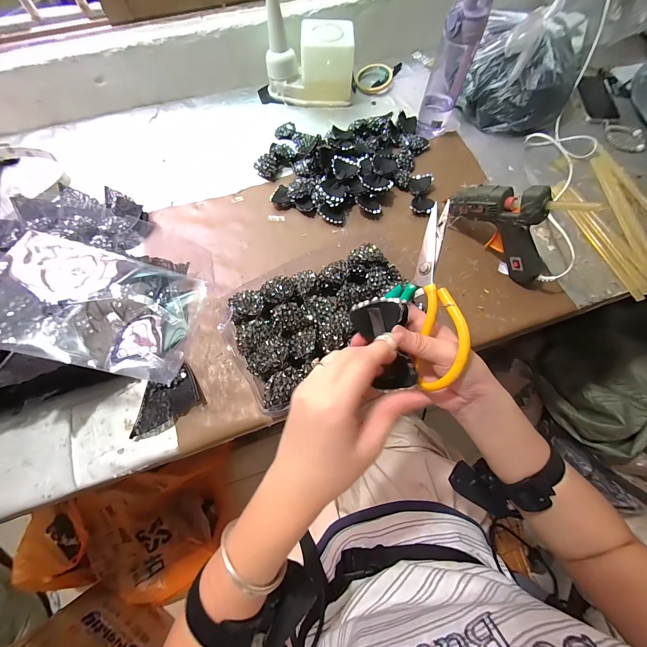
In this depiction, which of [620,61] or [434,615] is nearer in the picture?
[434,615]

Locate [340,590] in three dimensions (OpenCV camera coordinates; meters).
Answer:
(0.021, 0.327, 0.339)

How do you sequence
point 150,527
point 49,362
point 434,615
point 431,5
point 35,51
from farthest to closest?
point 150,527 → point 431,5 → point 35,51 → point 49,362 → point 434,615

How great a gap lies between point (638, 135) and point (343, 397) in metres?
0.97

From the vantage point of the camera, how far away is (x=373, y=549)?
364mm

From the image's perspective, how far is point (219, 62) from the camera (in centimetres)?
64.7

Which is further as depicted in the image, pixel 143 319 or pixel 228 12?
pixel 228 12

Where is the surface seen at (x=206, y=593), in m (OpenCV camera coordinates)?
(-0.096, 0.223, 0.228)

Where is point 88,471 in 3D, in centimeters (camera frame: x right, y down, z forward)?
(-33.3, 21.0, 39.2)

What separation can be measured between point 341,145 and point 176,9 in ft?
1.52

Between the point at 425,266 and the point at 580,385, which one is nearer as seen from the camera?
the point at 425,266

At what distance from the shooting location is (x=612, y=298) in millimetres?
507

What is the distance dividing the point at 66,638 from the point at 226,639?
0.91 metres

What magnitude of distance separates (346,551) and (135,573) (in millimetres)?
879

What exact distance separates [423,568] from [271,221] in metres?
0.57

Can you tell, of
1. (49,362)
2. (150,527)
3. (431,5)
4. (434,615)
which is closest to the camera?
(434,615)

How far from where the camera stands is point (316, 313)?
16.81 inches

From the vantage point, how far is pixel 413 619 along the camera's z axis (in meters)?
0.25

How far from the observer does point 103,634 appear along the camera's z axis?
73.4 centimetres

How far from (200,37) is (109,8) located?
16.7cm

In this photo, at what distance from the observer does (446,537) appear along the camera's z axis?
37.3 centimetres

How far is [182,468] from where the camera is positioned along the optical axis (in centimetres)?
81.4

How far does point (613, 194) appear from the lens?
0.57 meters
